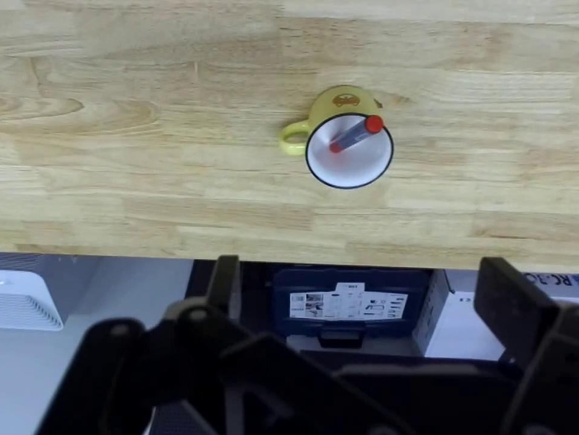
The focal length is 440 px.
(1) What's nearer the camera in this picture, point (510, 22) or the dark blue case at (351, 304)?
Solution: point (510, 22)
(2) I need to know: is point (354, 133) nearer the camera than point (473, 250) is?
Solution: Yep.
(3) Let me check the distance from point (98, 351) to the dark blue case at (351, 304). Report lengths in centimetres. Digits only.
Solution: 110.6
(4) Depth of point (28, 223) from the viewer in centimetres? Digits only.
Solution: 69.4
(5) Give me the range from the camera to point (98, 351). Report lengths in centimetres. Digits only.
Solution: 9.8
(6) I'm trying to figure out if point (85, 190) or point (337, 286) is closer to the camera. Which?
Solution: point (85, 190)
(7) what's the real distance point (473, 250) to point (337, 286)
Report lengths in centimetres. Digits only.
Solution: 47.1
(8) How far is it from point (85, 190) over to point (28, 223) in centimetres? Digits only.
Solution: 13.3
